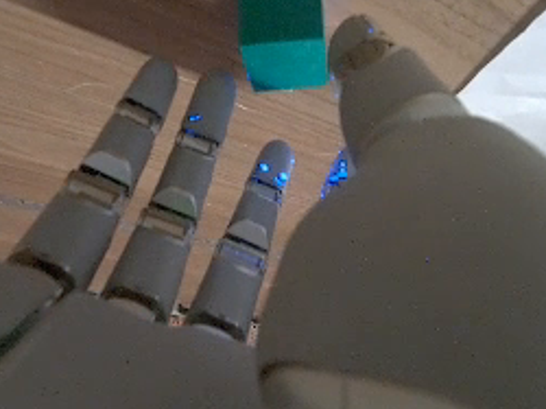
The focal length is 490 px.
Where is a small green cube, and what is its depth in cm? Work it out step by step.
Pixel: (282, 27)
Edge pixels: (239, 34), (324, 25)
Size in pixels = √((324 - 239)² + (34 - 25)²) = 85 px
Physical size ≈ 2.6 cm
Depth = focal length · physical size / size in pixels = 490 · 2.6 / 85 = 15.0 cm
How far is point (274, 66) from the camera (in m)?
0.157
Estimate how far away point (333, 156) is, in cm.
27.4
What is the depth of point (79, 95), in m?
0.217
